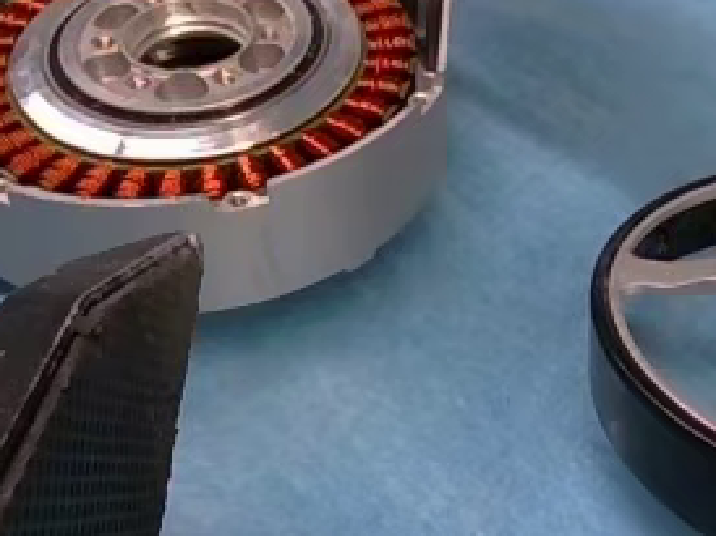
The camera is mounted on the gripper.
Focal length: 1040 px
Along the viewing direction, how far away is the spot at (432, 341)? Measure in centimetres. 16.8 cm
Along the viewing direction, how far away is the spot at (254, 532)? Measure in centimetres. 14.8 cm
Along the viewing direction, how far away is the spot at (79, 464)? Measure in centimetres. 7.6 cm
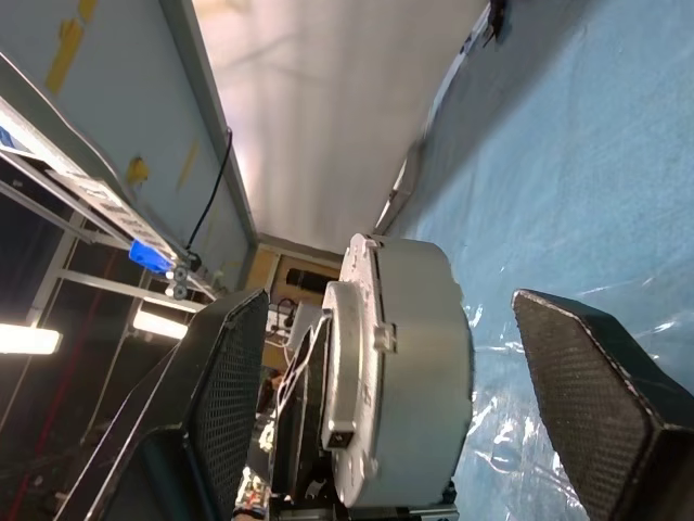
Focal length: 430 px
Along the viewing direction, how far away is the spot at (433, 359)? Measure in centimetres. 8.2 cm
Along the viewing direction, how far away is the spot at (631, 167)? Measure in centimetres. 21.8 cm
Along the viewing direction, how far away is the spot at (612, 397)? Measure in centimetres. 6.7 cm
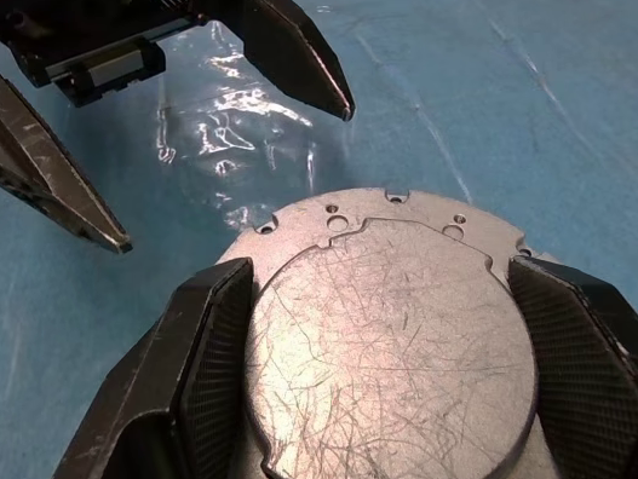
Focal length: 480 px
Along the viewing direction, how far away is the spot at (242, 396)? Measure in centimetres. 8.4 cm
Along the viewing direction, how far away is the spot at (272, 156)? Measure in centimetres. 19.0 cm
Along the viewing direction, how far away is the spot at (499, 371)? Measure in centimetres. 8.2 cm
